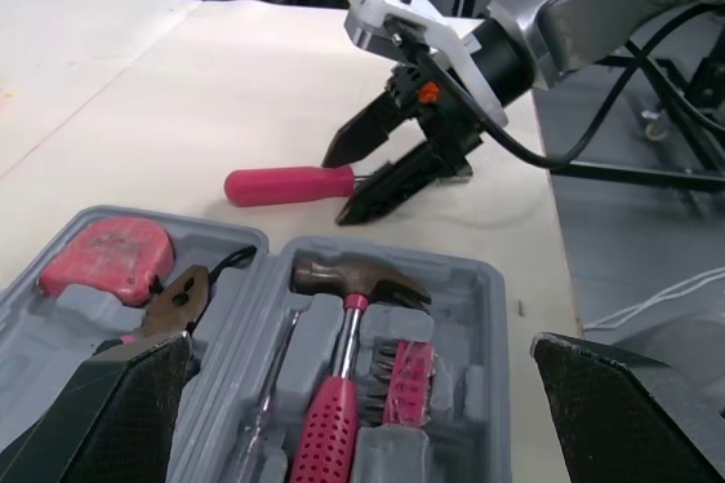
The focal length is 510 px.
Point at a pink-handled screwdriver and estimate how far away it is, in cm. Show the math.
Location: (293, 185)
Edge pixels: (225, 189), (355, 183)
Apparent size = √((355 - 225)² + (189 - 183)²) = 130 px
Actual size ≈ 8.9 cm
Depth = focal length · actual size / apparent size = 510 · 8.9 / 130 = 34.9 cm
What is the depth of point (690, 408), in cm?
6.6
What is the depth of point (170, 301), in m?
0.26
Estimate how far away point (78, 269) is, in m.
0.27
